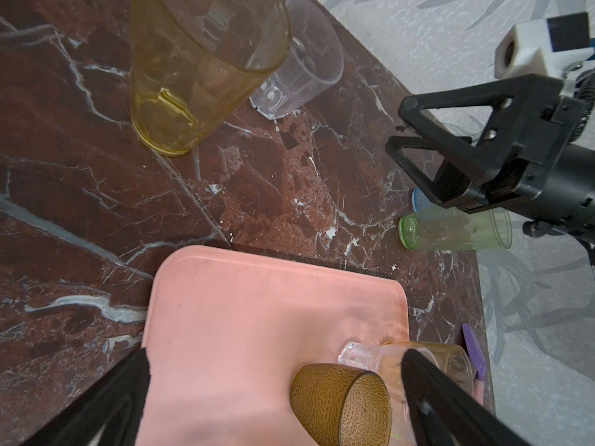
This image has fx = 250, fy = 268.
Of the spot at pixel column 395, row 258 and the spot at pixel column 90, row 94, which sits deeper in the scene?
the spot at pixel column 395, row 258

What's the camera's distance to the spot at pixel column 203, row 97? Roughly is fine.
It's 14 cm away.

How far is the spot at pixel column 39, row 223 from me, looking through this camera? Roughly is fine.
I'd say 16 cm.

Give me the depth of the spot at pixel column 454, row 19. Roughly is fine.
About 50 cm.

Estimate the camera's range to the spot at pixel column 285, row 394. Roughly is fine.
Maybe 26 cm.

In this picture, how far from the camera is the spot at pixel column 135, row 292? Roughly is fine.
Approximately 19 cm.

Could you tell me how far apart the spot at pixel column 203, row 97 and the spot at pixel column 90, row 94 really are? Roughly is fine.
13 cm

